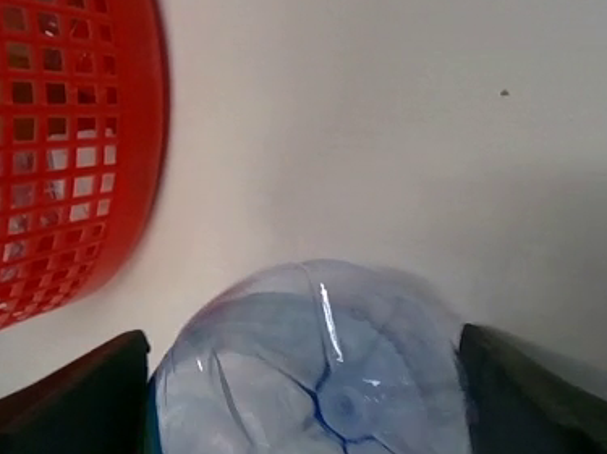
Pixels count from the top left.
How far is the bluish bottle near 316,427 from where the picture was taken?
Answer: Roughly 11.6 cm.
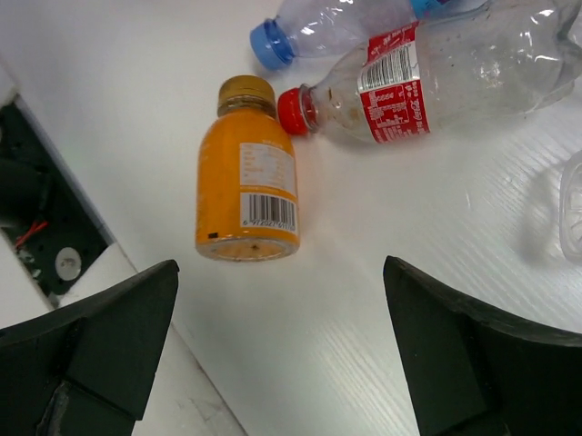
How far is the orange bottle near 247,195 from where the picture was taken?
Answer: Roughly 19.4 cm.
